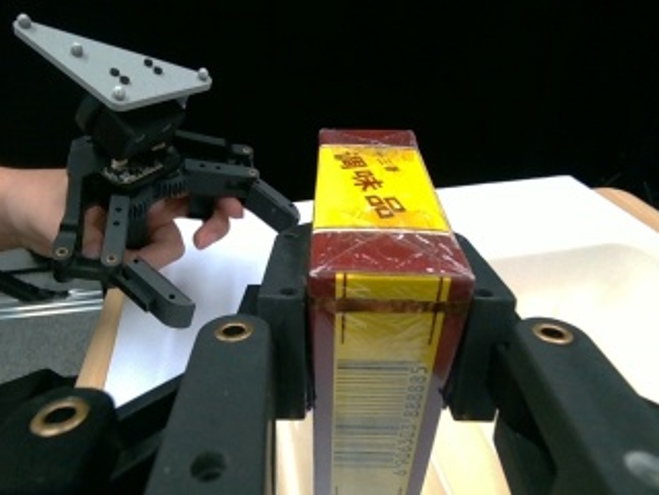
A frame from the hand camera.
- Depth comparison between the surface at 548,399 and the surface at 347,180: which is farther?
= surface at 347,180
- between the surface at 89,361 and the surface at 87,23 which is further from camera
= surface at 87,23
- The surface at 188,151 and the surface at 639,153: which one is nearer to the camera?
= surface at 188,151
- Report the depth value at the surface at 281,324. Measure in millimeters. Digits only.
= 80
